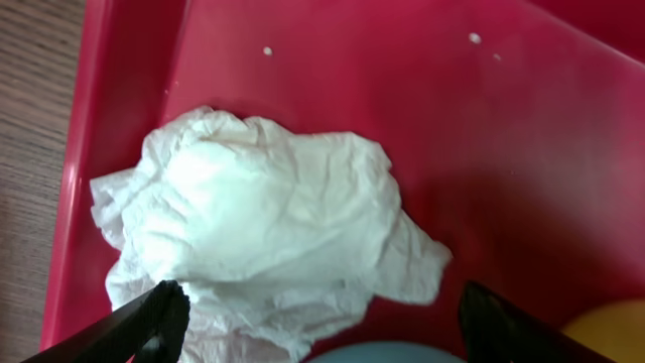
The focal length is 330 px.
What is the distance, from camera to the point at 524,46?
0.089m

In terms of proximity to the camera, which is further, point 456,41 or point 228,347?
point 228,347

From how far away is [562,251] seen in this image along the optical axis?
11.3cm

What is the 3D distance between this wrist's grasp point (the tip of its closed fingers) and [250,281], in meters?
0.021

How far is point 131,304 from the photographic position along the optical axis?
0.076m

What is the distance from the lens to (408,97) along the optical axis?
94 millimetres

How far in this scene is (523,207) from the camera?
4.19 inches

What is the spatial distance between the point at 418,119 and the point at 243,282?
0.071 metres

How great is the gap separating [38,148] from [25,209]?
24 mm

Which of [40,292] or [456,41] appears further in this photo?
[40,292]

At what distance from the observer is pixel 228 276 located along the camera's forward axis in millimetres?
94

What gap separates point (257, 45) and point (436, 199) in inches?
2.81

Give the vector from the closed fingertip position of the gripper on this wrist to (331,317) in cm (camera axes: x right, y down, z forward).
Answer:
(0.4, 1.1, 1.2)

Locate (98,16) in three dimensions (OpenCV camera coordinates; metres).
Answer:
(-0.049, -0.036, 0.070)

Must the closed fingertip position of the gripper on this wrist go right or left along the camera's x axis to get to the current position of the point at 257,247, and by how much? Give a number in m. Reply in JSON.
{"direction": "left", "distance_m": 0.017}

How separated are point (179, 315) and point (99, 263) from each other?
3.9cm

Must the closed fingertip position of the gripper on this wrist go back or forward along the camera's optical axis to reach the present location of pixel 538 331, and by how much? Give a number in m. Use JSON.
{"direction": "back", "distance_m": 0.031}

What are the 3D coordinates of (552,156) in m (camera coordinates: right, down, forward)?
(0.071, -0.008, 0.101)

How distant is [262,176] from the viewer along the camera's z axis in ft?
0.282

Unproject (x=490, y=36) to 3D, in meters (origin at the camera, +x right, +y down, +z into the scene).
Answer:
(0.045, -0.040, 0.088)

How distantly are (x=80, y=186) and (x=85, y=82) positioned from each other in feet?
0.092

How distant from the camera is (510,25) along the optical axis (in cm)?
8.7

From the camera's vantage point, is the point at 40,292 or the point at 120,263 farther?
the point at 40,292

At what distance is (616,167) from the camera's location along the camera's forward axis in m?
0.102

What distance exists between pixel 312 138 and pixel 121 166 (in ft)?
0.186
